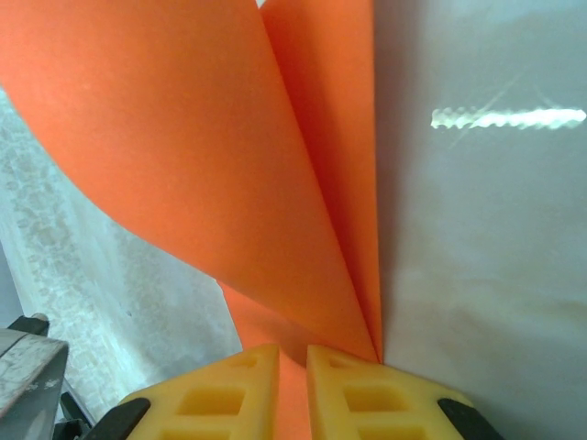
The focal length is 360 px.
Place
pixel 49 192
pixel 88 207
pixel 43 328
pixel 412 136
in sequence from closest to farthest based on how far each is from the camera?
pixel 412 136 < pixel 43 328 < pixel 88 207 < pixel 49 192

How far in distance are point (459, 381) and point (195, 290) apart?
0.090 metres

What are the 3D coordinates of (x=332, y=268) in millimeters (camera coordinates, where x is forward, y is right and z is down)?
(72, 8, 9)

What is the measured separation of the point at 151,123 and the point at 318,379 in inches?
2.28

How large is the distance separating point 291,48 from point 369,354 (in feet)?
0.207

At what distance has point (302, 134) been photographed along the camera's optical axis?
0.231 ft

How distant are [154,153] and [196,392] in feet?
0.152

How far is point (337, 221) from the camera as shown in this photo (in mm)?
71

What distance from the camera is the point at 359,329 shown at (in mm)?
75

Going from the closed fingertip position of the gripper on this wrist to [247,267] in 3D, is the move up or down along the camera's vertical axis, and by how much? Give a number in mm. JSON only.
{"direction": "up", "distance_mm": 26}

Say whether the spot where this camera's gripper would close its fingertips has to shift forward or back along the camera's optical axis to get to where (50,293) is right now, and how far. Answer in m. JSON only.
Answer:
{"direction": "forward", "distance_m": 0.225}

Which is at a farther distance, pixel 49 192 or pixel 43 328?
pixel 49 192

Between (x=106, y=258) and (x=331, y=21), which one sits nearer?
(x=331, y=21)

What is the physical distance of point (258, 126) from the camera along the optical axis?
0.065 meters

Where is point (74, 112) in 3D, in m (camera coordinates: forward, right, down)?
(0.064, -0.039, -0.020)

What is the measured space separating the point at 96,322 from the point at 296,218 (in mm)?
219

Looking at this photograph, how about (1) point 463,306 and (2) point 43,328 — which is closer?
(1) point 463,306

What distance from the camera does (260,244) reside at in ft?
0.237

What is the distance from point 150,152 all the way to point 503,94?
0.058m

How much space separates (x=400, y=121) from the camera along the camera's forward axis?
0.060 metres

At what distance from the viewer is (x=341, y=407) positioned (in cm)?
6.1

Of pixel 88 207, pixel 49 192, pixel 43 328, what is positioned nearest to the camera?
pixel 43 328

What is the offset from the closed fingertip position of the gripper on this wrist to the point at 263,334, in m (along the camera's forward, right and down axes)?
(0.002, -0.009, -0.006)

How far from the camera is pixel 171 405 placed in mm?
62

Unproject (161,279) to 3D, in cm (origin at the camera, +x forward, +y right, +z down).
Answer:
(14.4, -5.3, 2.2)

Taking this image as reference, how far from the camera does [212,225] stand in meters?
0.072

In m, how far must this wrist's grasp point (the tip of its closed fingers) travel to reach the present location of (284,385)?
0.008
